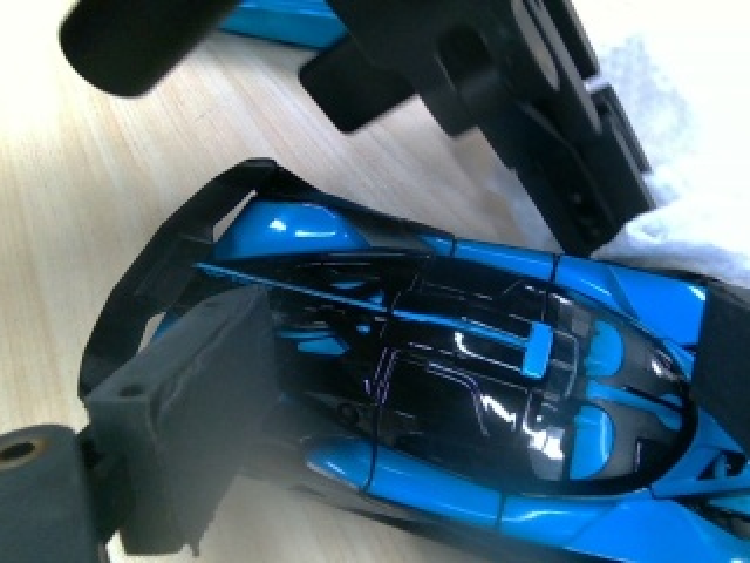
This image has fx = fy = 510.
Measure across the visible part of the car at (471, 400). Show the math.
Physical size ≈ 6.2 cm
Opposite edges: (437, 525), (514, 246)
Size in the image = √((514 − 437)² + (525 − 246)²) = 289 px
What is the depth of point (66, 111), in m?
0.202
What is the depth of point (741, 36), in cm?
20.4
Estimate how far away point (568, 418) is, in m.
0.095
